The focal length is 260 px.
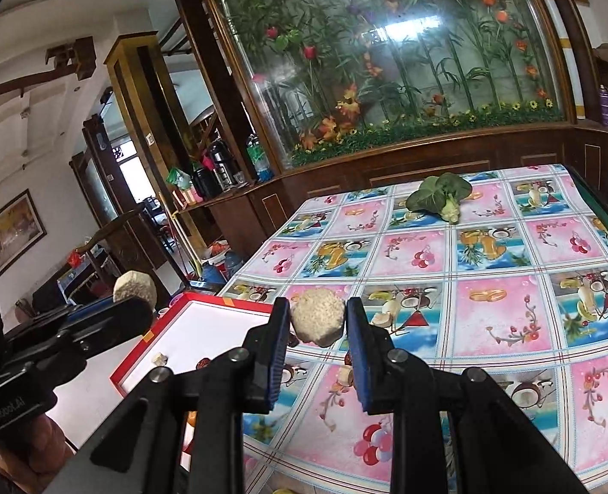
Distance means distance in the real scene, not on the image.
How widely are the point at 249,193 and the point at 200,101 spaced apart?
3.913m

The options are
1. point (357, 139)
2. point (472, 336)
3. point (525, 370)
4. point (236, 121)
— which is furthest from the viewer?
point (236, 121)

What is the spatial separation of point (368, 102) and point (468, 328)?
4.250 ft

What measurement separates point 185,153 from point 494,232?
2.348m

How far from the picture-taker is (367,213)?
2.031 feet

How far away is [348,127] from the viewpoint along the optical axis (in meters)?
1.333

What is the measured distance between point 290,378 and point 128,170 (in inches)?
210.00

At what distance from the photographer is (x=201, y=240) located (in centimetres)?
223.3

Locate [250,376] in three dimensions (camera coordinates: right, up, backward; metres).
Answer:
(-0.017, -0.040, -0.073)

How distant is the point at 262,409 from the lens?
0.213 feet

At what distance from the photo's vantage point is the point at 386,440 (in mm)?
191

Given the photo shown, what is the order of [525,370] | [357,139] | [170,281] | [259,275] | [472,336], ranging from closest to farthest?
1. [525,370]
2. [472,336]
3. [259,275]
4. [357,139]
5. [170,281]

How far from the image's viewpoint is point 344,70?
1155 millimetres

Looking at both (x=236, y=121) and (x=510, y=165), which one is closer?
(x=510, y=165)

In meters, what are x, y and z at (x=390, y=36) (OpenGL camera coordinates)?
(0.422, 1.050, -0.951)

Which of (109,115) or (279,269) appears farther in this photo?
(109,115)

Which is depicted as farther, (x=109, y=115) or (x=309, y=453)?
(x=109, y=115)

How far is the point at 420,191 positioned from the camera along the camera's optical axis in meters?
0.496

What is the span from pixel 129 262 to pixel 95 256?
105.05 inches

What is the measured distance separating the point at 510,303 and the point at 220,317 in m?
0.466

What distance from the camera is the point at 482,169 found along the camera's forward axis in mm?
1051

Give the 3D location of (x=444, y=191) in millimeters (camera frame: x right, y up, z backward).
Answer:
(268, 104, -444)

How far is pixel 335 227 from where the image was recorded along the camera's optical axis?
0.625m
